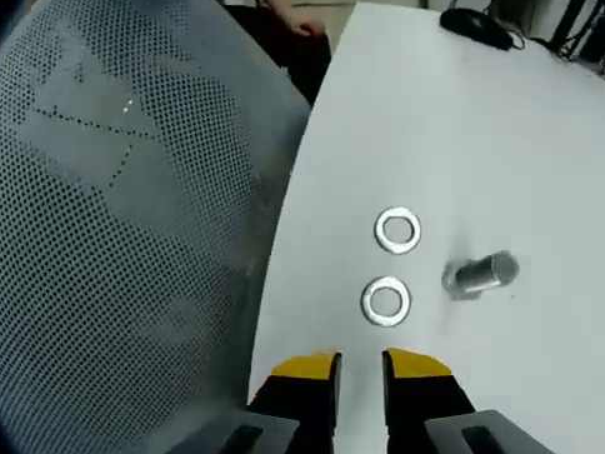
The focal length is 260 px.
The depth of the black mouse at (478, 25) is 0.231 m.
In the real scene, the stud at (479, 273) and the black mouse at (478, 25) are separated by 0.363 m, point to point.
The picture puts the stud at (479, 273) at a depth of 0.125 m.
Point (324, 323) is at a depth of 0.186 m.
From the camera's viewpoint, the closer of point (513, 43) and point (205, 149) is point (205, 149).
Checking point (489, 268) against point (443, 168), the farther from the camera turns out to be point (443, 168).
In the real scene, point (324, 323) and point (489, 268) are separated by 0.121 m, point to point.
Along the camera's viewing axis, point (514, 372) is 0.137 m out.
